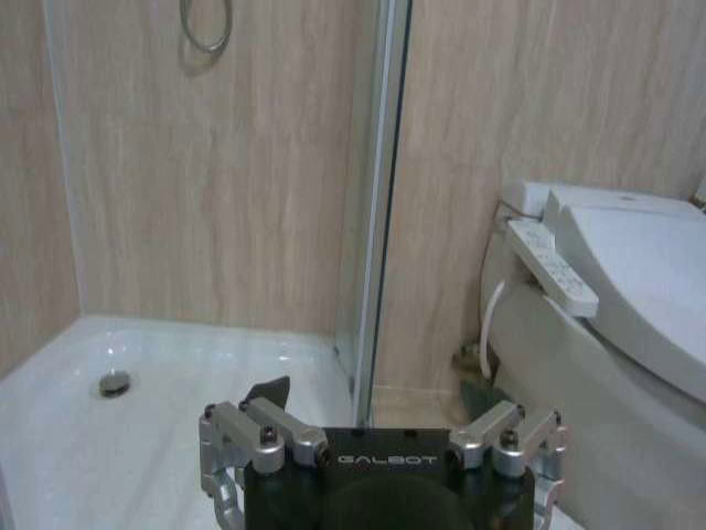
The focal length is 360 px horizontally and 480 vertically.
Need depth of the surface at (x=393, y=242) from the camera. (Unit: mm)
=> ~1116mm
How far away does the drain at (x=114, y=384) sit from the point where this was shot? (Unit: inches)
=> ~37.0in
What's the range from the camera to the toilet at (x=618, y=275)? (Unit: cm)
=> ~69.7cm
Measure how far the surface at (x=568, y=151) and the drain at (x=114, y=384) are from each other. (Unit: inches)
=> ~55.0in
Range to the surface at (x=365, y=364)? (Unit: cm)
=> ~76.7cm
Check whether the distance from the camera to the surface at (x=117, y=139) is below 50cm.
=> no
